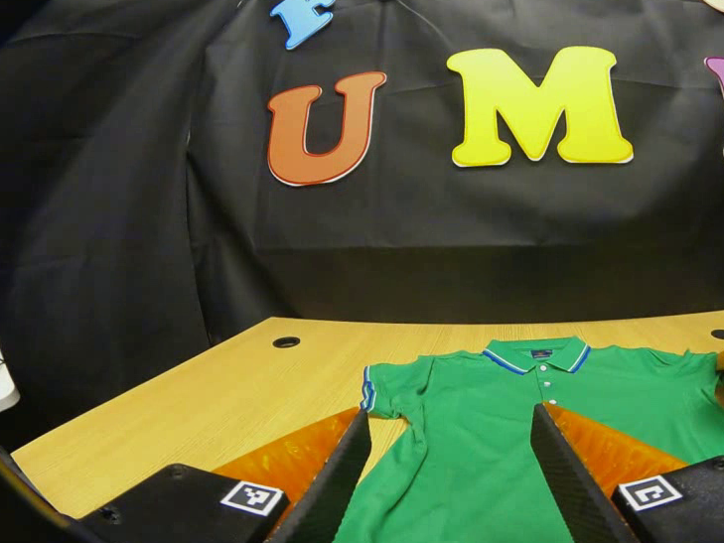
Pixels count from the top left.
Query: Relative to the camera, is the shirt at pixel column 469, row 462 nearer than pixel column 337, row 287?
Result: Yes.
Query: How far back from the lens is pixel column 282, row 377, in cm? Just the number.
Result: 45.8
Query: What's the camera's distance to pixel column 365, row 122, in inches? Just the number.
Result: 23.6
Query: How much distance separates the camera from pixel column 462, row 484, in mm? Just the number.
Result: 202
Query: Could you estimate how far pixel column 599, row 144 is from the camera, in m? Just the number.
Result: 0.426
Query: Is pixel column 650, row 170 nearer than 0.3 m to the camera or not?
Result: No.
